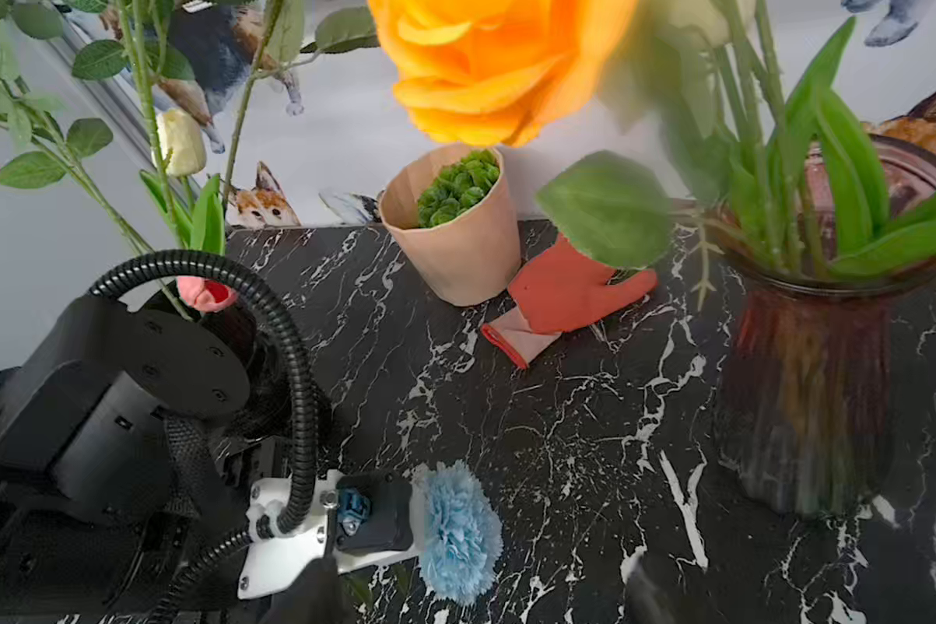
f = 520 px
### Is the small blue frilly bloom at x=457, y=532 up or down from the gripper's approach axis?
down

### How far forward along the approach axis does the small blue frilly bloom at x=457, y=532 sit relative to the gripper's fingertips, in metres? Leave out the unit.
0.123

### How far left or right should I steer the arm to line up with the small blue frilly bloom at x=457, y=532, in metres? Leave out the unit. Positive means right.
-0.015

